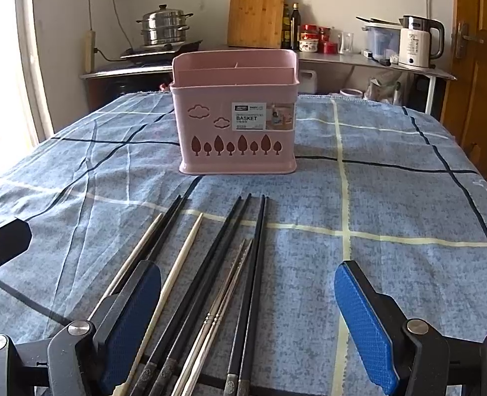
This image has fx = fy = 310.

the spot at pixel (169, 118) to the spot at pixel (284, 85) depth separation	0.244m
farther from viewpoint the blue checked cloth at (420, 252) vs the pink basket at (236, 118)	the pink basket
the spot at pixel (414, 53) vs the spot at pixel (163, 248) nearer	the spot at pixel (163, 248)
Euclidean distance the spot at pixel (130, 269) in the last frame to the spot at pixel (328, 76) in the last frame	1.592m
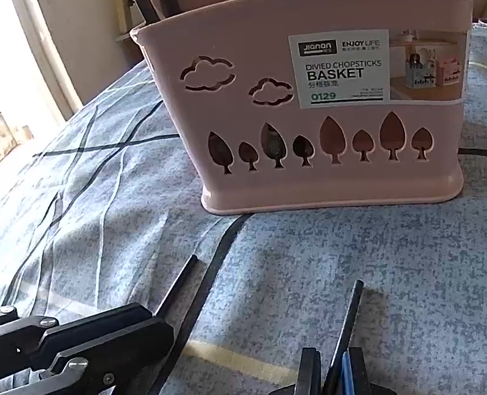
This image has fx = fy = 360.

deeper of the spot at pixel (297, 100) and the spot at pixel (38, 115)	the spot at pixel (38, 115)
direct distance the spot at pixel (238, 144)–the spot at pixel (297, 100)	0.038m
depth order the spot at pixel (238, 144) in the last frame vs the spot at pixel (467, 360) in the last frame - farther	the spot at pixel (238, 144) in the last frame
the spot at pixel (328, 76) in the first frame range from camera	1.537m
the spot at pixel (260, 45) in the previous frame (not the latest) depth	1.491m
